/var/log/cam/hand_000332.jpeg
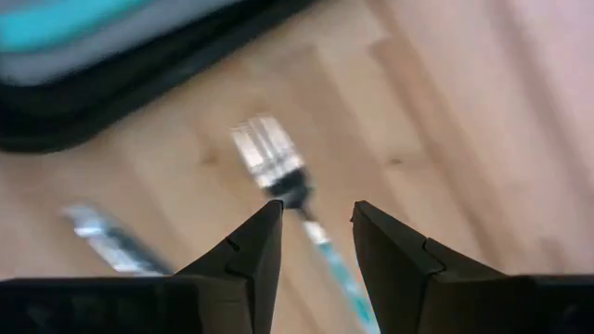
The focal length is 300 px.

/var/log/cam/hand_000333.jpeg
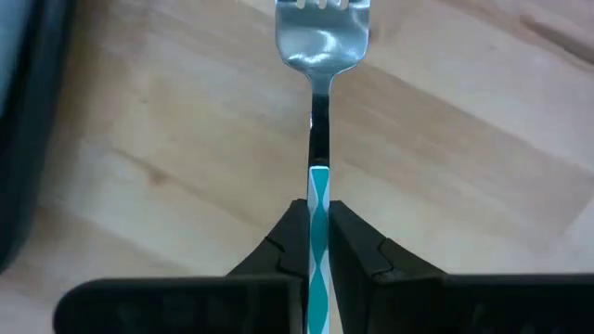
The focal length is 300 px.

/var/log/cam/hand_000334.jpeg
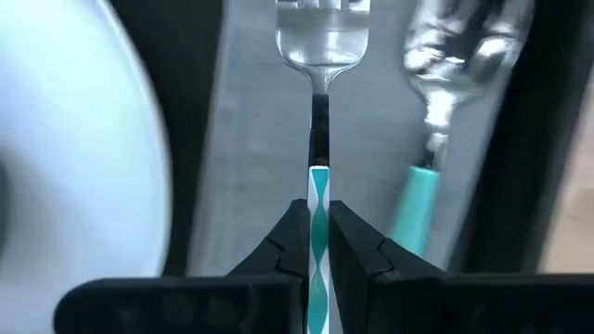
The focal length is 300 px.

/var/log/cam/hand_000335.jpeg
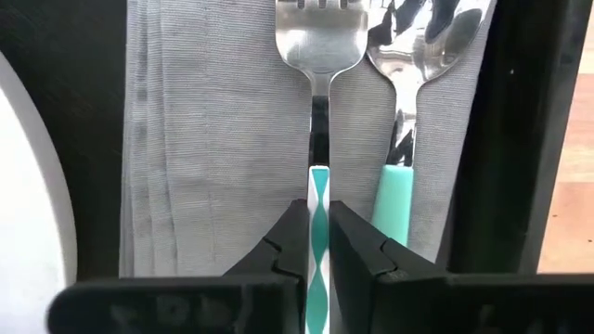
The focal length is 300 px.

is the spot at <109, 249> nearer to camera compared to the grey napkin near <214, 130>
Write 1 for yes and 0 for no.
0
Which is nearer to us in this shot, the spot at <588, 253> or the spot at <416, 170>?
Pretty sure it's the spot at <416, 170>.
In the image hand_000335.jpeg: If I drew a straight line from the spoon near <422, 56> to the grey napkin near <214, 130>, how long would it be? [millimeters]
Just about 73mm.
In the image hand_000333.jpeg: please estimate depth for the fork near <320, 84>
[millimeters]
Around 94mm.
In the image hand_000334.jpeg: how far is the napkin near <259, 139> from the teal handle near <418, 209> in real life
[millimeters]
About 77mm.
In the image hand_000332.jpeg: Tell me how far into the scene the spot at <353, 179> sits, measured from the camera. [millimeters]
Maybe 200mm.
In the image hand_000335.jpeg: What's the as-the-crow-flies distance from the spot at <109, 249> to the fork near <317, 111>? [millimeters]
Around 103mm.
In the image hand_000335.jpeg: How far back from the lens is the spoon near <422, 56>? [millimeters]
Around 97mm.
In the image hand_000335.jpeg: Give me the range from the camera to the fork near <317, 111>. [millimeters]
Maybe 98mm.
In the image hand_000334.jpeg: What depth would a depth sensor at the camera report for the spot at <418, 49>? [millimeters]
Close to 123mm.
